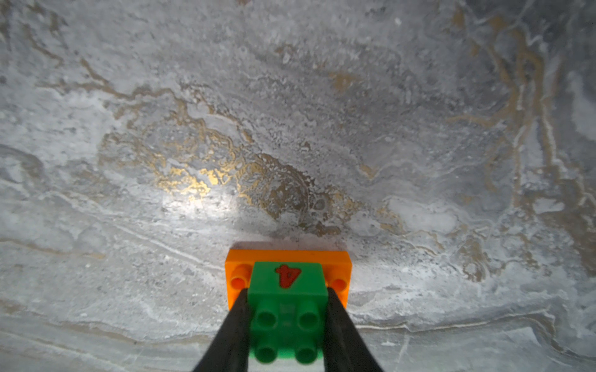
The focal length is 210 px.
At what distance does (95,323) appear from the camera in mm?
128

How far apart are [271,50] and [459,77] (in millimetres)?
78

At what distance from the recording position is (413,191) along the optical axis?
0.102m

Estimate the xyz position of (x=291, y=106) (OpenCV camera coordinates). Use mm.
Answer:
(1, -30, 89)

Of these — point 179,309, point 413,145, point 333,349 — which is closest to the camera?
point 333,349

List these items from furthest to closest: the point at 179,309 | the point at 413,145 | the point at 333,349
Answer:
1. the point at 179,309
2. the point at 413,145
3. the point at 333,349

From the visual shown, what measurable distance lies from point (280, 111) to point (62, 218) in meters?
0.120

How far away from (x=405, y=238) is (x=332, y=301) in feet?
0.182

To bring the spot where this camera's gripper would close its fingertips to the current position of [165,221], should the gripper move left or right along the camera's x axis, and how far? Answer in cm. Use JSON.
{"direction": "left", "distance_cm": 6.3}

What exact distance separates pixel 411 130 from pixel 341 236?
58mm

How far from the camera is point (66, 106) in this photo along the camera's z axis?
8.7 centimetres

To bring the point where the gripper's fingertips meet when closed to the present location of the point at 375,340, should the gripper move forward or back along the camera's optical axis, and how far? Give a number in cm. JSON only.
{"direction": "forward", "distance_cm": 4.1}

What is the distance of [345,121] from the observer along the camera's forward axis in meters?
0.091

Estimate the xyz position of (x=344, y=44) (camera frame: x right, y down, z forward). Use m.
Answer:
(0.022, -0.050, 0.081)

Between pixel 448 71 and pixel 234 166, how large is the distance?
0.098 m

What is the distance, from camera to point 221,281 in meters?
0.118

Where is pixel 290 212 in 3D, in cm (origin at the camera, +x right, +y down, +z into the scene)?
(0.1, 1.4, 10.5)

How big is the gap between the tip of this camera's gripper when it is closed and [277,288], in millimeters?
18

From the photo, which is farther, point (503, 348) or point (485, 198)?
point (503, 348)

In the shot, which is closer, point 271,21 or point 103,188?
point 271,21

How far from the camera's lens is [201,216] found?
10.5cm

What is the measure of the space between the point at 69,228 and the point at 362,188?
149 millimetres

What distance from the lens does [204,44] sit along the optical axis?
0.265ft

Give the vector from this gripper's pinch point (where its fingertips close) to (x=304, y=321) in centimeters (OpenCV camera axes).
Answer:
(0.6, 0.0, -1.5)

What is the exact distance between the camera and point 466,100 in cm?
8.9

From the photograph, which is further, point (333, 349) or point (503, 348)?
point (503, 348)

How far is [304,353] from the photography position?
8.3 centimetres
